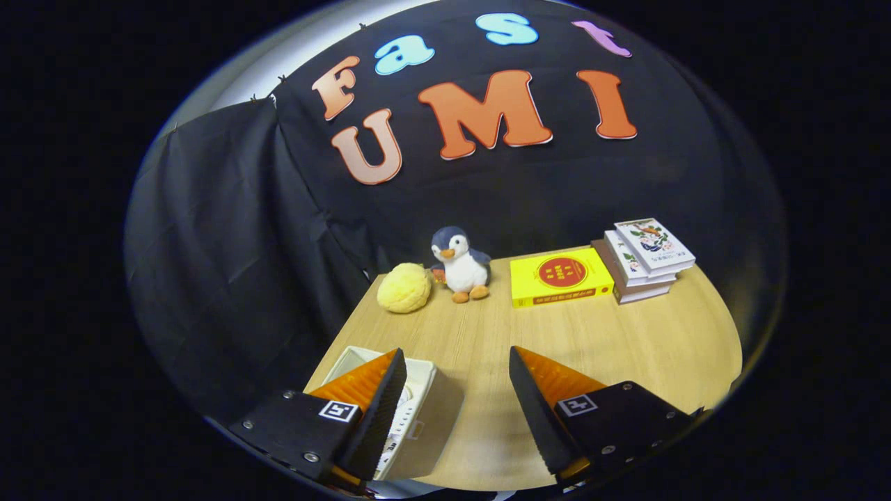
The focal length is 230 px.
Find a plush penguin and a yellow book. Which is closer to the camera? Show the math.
Plush penguin: pixel (459, 264), depth ~ 62.6 cm
Yellow book: pixel (560, 277), depth ~ 55.0 cm
Comparison: 55.0 < 62.6
Answer: yellow book
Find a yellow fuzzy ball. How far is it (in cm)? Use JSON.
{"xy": [404, 287], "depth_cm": 62.8}
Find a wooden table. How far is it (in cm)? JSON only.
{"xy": [626, 348], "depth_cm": 33.7}
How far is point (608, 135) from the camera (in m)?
0.493
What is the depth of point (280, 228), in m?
0.826
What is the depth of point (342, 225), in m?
1.014
